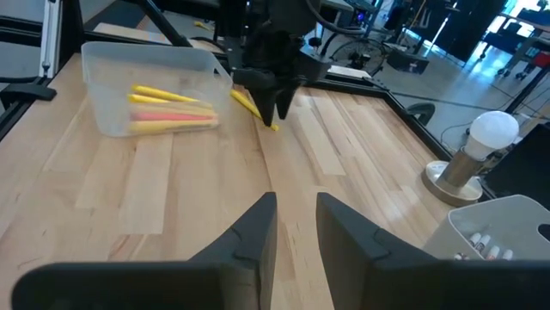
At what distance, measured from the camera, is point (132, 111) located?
42.8 centimetres

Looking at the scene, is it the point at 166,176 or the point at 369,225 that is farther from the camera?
the point at 166,176

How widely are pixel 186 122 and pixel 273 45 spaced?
0.18 metres

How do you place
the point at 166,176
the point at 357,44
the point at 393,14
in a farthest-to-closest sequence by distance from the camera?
the point at 393,14 → the point at 357,44 → the point at 166,176

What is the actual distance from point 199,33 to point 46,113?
1.732 ft

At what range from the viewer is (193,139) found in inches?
16.80

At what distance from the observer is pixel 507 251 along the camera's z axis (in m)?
0.40

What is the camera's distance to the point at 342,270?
7.9cm

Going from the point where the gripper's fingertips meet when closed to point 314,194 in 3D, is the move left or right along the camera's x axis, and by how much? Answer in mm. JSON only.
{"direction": "right", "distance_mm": 49}

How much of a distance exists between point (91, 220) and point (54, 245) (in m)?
0.04

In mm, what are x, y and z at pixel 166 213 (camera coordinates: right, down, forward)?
(-121, 64, 317)

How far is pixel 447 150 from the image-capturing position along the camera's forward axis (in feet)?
1.91

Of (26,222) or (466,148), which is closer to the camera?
(26,222)

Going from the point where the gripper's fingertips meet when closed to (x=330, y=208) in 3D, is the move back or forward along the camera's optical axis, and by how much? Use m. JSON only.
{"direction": "back", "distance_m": 0.020}

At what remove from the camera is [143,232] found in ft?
0.96

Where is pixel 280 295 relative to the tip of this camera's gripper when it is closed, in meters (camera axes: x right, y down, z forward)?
(-0.003, 0.120, 0.170)

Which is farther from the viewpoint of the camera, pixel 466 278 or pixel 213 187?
pixel 213 187

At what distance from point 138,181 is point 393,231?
0.34 m

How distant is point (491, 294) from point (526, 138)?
8.498 feet

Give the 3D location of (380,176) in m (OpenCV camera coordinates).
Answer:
(0.185, 0.033, 0.478)

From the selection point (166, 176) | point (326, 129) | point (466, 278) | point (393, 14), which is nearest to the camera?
point (466, 278)

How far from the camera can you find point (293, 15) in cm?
35.0

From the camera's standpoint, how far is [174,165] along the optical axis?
1.233 feet

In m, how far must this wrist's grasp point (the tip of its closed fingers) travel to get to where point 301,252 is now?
0.23

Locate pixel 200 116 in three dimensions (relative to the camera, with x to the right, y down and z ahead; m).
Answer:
(-0.120, -0.067, 0.465)

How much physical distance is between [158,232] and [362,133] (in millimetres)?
434

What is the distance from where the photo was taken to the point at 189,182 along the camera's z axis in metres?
0.36
